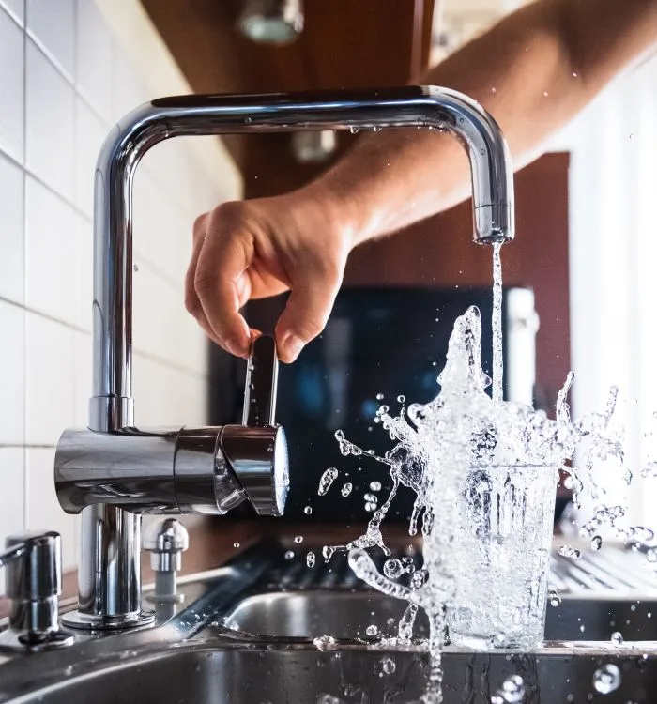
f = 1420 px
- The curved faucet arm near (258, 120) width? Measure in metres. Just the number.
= 0.221
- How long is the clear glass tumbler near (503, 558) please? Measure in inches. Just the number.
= 4.1
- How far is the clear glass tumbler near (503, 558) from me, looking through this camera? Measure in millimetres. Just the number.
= 805
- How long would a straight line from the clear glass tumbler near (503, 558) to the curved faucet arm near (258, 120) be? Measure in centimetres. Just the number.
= 28.1
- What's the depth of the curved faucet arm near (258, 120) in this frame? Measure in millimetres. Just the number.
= 780
